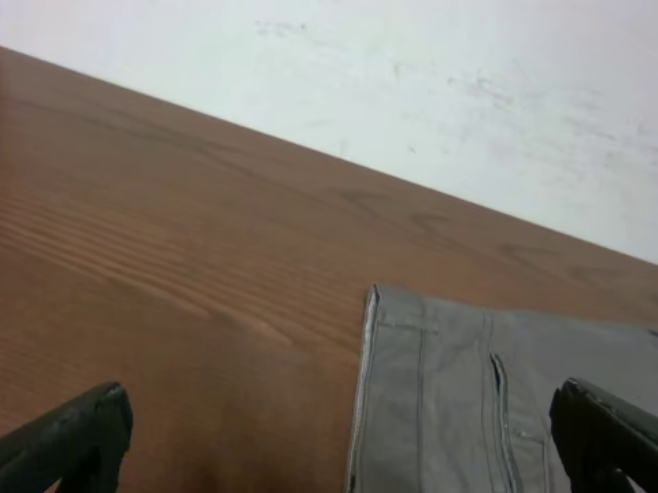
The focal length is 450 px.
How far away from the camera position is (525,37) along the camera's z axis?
0.492 meters

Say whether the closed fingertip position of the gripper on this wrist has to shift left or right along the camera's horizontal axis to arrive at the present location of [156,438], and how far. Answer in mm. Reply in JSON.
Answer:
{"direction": "left", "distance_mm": 95}

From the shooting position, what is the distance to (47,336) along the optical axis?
27.5 cm

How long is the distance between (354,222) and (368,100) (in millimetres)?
180

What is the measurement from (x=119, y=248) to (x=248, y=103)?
1.019ft

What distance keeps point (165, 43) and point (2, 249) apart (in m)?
0.363

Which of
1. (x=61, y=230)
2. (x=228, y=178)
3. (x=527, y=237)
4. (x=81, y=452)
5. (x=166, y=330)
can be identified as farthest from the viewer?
(x=527, y=237)

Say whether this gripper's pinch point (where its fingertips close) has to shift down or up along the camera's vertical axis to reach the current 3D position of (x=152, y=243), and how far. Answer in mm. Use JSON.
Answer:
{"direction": "up", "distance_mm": 37}

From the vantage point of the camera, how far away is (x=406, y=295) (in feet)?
1.316

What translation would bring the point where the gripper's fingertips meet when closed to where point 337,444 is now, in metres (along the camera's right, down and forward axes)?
(0.003, 0.084, 0.170)

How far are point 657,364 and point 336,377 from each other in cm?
32.9

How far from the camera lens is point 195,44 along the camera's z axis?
0.565 meters

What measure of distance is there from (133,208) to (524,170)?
1.526 feet

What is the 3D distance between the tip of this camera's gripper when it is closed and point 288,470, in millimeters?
177

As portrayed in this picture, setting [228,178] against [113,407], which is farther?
[228,178]

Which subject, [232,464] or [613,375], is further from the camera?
[613,375]

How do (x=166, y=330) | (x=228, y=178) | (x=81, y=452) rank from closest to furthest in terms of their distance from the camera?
(x=81, y=452) < (x=166, y=330) < (x=228, y=178)

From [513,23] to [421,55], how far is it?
4.12 inches

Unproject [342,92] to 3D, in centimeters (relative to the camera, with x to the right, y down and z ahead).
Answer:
(1.7, -19.5, 56.2)

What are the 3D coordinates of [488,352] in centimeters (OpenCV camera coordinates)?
(13.2, 8.8, 36.2)

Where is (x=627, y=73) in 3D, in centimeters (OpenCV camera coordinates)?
(33.9, -19.7, 49.1)

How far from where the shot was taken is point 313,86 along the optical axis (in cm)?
56.5

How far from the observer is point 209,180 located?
47.4cm

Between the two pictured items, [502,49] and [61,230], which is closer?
[61,230]

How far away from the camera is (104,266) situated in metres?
0.336

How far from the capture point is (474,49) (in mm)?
508

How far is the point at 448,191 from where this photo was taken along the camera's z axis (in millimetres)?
605
